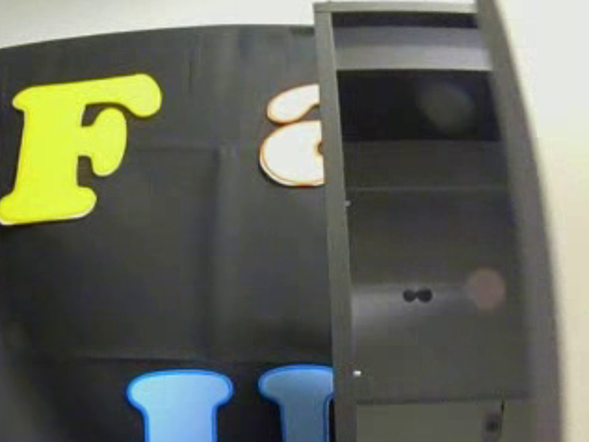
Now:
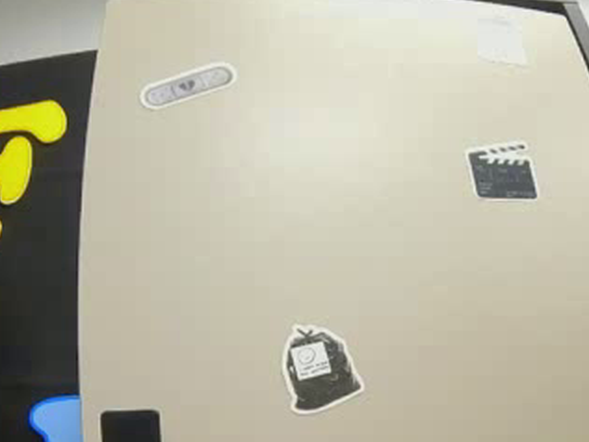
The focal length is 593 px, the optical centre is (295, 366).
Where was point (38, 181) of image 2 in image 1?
[134, 153]
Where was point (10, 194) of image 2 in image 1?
[104, 165]
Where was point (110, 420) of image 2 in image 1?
moved
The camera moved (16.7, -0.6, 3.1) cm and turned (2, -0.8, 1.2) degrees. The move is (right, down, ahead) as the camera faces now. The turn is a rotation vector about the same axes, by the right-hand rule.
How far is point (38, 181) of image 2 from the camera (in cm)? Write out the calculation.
Match in image 1: (134, 153)
Lens distortion: too large to triangulate
Depth by eye ≈ 89.1 cm
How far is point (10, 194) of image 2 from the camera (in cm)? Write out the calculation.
Match in image 1: (104, 165)
Lens distortion: too large to triangulate
Depth by eye ≈ 88.6 cm
